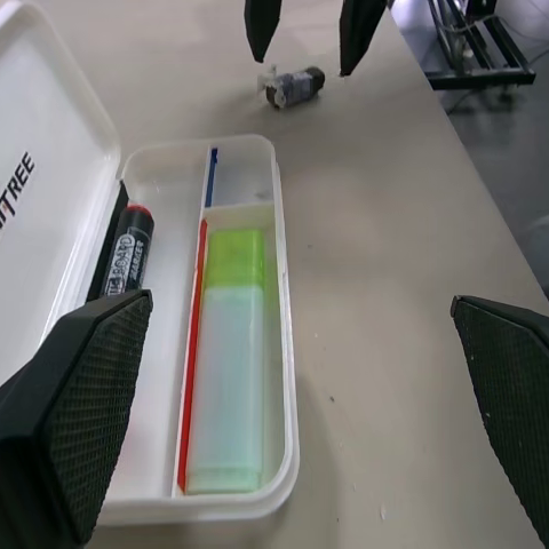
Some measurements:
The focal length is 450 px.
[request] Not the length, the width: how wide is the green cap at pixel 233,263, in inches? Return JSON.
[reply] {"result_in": 1.0}
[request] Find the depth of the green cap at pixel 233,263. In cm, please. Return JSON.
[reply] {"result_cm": 19.7}
